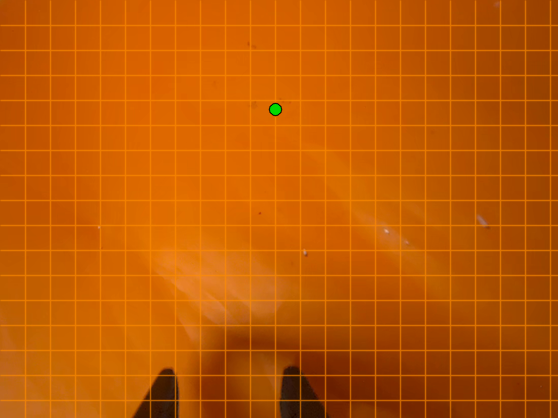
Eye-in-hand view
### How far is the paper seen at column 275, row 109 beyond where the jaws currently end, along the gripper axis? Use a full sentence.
Looking down the gripper's axis, the fingertips are behind the paper seen at column 275, row 109 by 45mm.

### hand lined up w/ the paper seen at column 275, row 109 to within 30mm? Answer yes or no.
no

